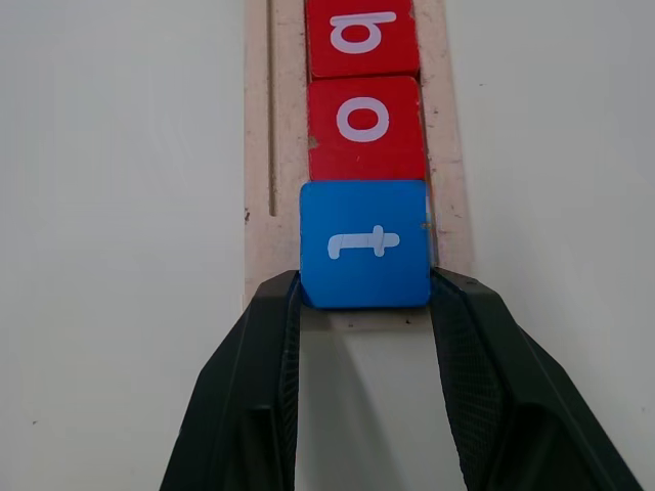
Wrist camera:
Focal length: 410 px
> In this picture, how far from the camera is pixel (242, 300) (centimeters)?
Approx. 12 centimeters.
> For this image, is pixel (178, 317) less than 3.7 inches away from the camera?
No.
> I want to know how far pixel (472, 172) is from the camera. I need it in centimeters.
Approx. 12 centimeters.
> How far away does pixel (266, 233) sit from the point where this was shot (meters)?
Approx. 0.12 meters.
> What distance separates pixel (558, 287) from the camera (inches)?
Approx. 5 inches.
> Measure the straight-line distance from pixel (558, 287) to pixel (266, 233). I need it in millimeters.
Approx. 88 millimeters.
